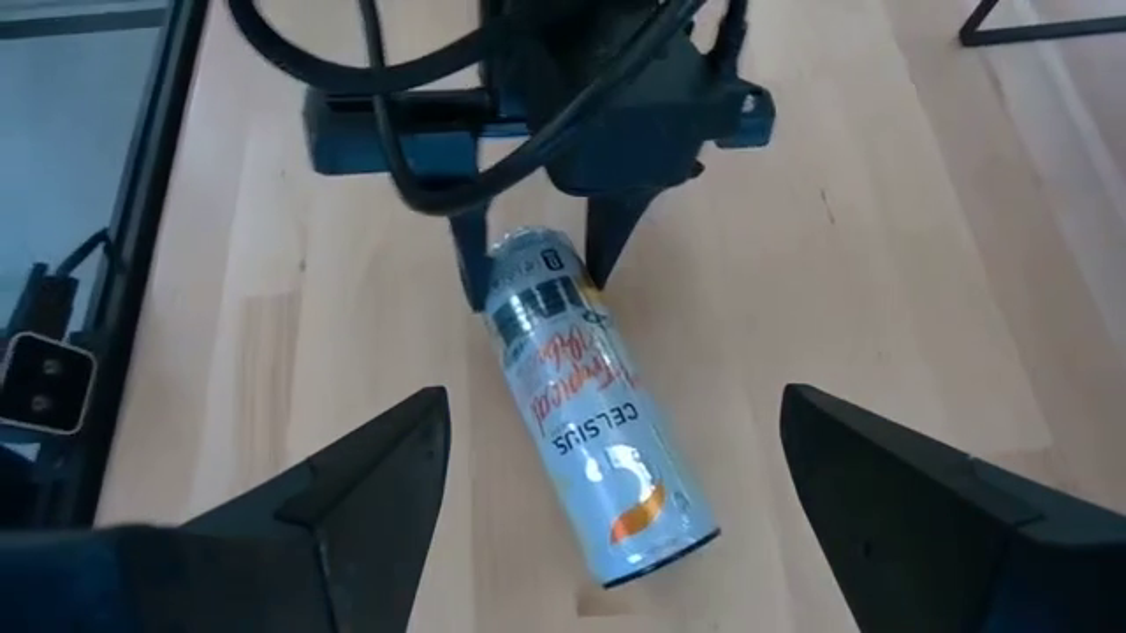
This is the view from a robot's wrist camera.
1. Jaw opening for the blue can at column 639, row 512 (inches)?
1.9 in.
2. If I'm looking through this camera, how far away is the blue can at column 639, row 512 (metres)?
0.201 m.
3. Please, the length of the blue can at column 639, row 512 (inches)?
5.6 in.
